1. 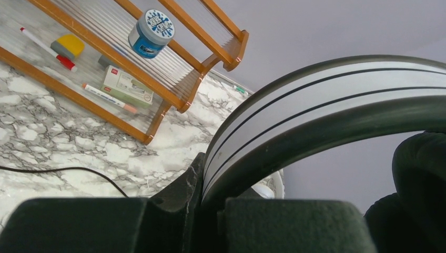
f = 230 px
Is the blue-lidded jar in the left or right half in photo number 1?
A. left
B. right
A
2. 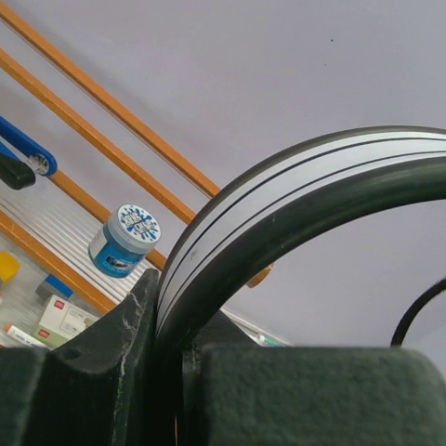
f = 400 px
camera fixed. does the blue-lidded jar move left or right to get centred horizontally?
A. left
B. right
B
